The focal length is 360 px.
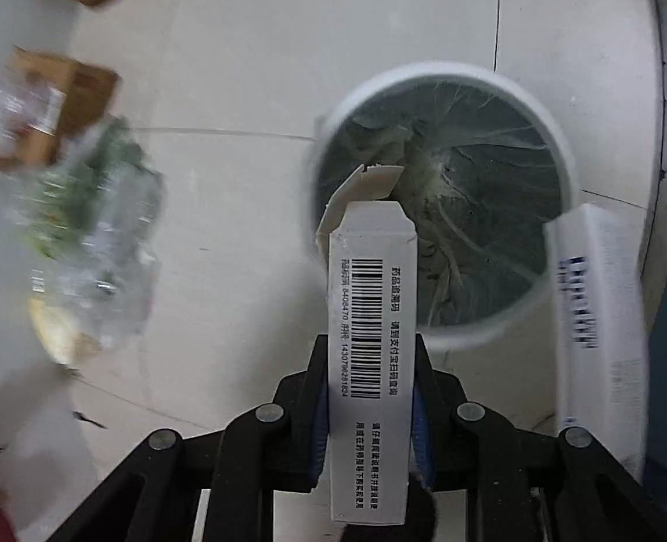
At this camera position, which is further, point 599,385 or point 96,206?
point 96,206

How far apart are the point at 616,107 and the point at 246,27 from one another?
2.221 feet

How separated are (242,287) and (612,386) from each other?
538mm

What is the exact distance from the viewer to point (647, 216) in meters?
0.455

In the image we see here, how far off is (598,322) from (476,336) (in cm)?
15.6

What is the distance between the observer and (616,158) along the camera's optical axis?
462 mm

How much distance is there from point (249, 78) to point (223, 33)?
109 millimetres

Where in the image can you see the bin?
(556, 136)

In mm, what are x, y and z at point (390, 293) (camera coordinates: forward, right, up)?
(91, 15, -6)

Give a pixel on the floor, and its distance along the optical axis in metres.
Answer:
(260, 32), 0.481 metres

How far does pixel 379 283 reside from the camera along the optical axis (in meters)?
0.091

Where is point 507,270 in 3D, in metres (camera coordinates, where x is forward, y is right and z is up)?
(0.296, 0.158, -0.001)

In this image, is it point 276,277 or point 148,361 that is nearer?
point 276,277

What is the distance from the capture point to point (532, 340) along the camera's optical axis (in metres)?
0.556

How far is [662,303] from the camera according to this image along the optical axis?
1.277 feet

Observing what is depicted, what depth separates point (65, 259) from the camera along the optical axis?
483mm

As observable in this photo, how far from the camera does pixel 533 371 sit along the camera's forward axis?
22.42 inches

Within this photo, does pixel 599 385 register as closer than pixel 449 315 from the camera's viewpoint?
Yes

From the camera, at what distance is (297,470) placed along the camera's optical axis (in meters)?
0.067
